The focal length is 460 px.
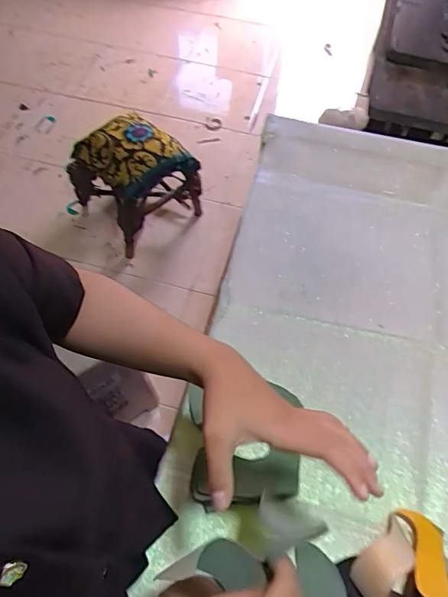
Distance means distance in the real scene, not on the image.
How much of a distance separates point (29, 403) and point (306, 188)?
686 mm

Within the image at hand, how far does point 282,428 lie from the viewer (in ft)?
1.161

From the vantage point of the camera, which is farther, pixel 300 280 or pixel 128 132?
pixel 128 132

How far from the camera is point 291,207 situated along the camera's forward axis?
0.821 meters

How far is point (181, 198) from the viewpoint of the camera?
172.3cm

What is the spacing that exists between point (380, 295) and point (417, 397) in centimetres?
16.4

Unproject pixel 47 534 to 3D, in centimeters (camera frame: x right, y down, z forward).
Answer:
(-10.0, 13.3, 26.1)

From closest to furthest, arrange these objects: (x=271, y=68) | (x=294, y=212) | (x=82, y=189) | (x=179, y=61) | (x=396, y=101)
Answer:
(x=294, y=212) < (x=396, y=101) < (x=82, y=189) < (x=179, y=61) < (x=271, y=68)

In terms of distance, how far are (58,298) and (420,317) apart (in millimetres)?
531

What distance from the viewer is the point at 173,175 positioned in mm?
1560

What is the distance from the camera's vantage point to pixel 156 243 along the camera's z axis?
178.1 cm

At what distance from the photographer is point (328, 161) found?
88.1cm

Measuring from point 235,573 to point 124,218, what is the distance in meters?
1.275

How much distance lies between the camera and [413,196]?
837mm

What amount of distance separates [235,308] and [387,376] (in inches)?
9.46

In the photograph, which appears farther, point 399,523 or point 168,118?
point 168,118

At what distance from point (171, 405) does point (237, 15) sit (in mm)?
2219

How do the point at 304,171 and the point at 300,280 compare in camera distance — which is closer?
the point at 300,280

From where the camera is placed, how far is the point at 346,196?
32.90 inches

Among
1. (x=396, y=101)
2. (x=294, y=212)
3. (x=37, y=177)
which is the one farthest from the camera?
(x=37, y=177)

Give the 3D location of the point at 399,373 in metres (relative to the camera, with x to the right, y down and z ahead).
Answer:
(0.250, 0.108, 0.662)

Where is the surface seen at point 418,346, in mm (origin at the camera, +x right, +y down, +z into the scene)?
(288, 71, 688)

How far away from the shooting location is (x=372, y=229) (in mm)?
794
